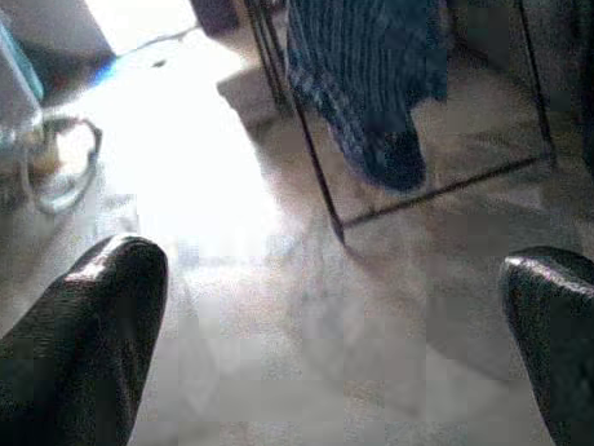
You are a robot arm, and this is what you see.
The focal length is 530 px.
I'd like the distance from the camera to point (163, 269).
About 99 millimetres.
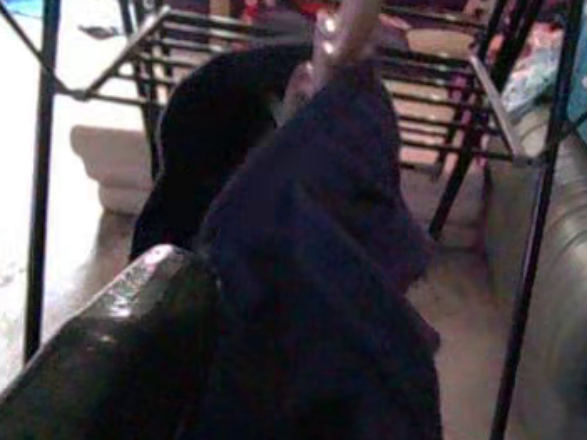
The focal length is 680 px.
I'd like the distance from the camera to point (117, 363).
About 70 millimetres.
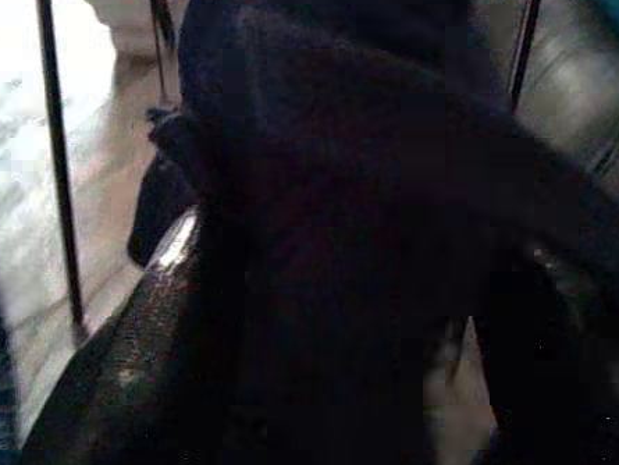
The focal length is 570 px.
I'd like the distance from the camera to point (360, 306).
About 77 millimetres.
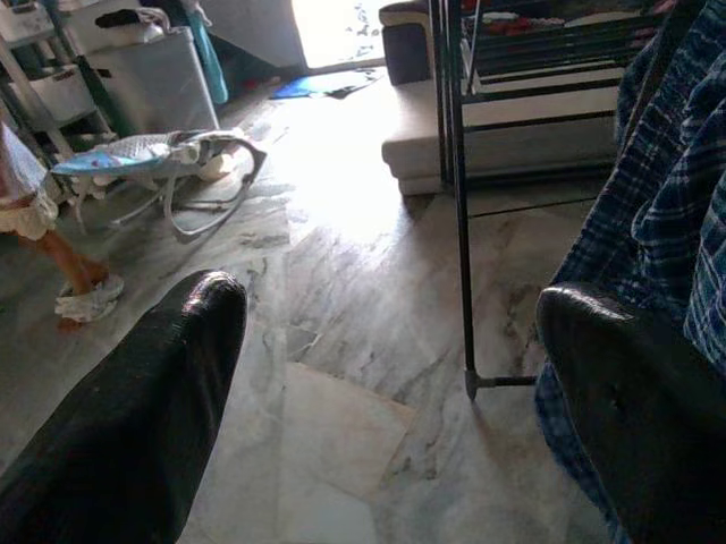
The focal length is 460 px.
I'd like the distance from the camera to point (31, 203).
About 1017 millimetres.
